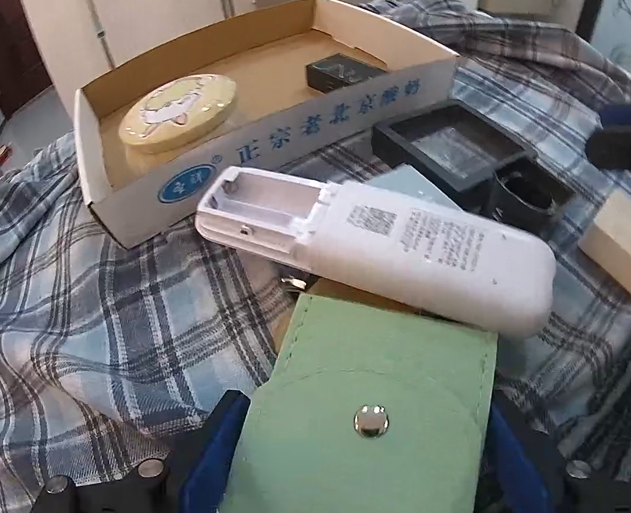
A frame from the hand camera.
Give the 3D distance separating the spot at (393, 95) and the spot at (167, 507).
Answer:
~22.7 centimetres
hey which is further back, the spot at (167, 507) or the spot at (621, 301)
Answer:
the spot at (621, 301)
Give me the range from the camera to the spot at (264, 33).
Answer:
~30.2 centimetres
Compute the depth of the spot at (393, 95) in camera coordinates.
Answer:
~20.7 centimetres
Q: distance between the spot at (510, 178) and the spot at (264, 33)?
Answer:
~28.2 centimetres
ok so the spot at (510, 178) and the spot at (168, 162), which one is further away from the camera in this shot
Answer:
the spot at (168, 162)
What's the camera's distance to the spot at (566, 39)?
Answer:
~23.8 centimetres
